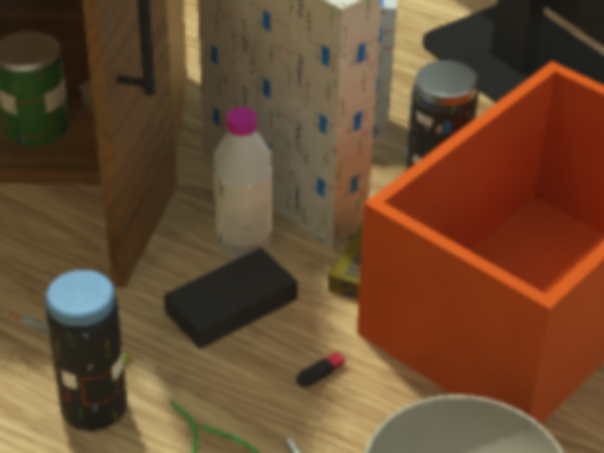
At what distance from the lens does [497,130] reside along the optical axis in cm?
138.4

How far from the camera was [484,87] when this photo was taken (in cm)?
167.4

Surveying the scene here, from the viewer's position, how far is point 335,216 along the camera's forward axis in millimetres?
1441

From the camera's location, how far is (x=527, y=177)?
149.6cm

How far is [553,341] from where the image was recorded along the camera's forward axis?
1.22m

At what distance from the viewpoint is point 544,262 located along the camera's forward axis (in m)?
1.46

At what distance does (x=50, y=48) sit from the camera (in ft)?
4.97
